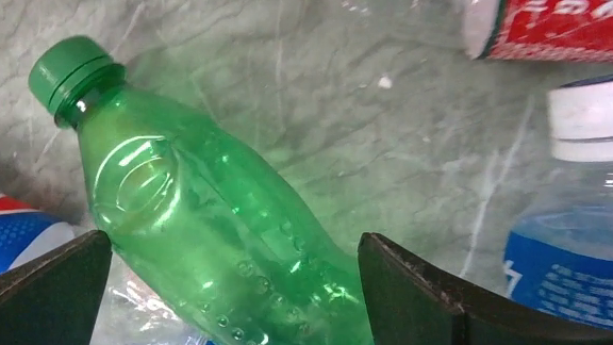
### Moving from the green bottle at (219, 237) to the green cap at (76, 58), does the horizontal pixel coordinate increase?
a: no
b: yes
a

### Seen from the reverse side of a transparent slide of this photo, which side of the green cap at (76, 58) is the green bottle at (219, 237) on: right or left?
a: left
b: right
a

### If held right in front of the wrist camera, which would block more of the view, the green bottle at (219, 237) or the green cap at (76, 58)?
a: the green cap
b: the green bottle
b

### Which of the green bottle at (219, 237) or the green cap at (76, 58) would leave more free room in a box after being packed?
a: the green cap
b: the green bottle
a

